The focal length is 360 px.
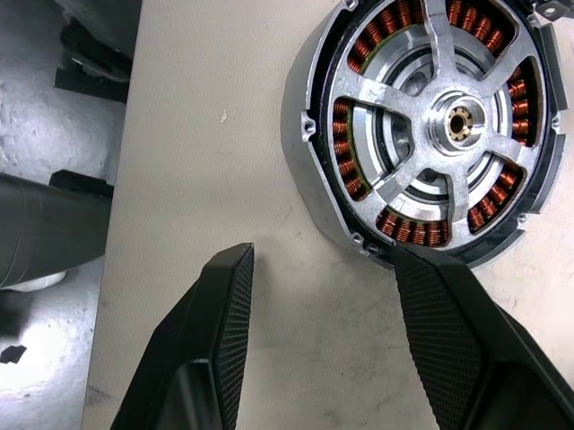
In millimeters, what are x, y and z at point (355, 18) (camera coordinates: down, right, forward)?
(-56, 21, 100)

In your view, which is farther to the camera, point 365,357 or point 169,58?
point 365,357

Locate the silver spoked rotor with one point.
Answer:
(457,121)

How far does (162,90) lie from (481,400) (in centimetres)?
11.1

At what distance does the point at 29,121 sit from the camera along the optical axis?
62.5 cm

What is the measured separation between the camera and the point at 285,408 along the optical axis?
0.127 metres

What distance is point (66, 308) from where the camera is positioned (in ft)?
2.081

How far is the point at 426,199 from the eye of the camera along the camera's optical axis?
11.4 cm

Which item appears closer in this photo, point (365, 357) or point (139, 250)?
point (139, 250)

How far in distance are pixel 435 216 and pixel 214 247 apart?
7.2 centimetres

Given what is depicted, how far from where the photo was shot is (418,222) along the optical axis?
115 mm

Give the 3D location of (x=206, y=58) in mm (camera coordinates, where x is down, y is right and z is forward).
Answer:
(-49, -24, 110)

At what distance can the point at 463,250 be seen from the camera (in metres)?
0.118

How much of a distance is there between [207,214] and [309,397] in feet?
0.251

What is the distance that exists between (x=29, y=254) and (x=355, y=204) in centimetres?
23.2

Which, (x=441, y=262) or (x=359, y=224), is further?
(x=359, y=224)

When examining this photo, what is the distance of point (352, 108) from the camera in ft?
0.347

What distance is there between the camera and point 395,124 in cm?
11.0
